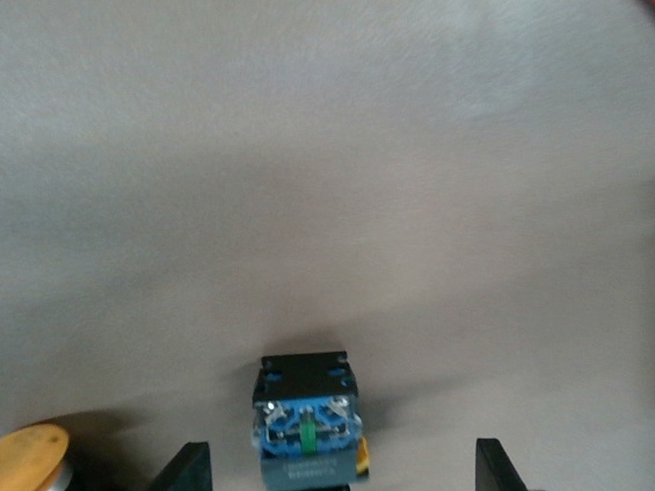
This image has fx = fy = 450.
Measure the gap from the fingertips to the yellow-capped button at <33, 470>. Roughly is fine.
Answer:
10 centimeters from the fingertips.
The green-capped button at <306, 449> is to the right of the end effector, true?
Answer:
no
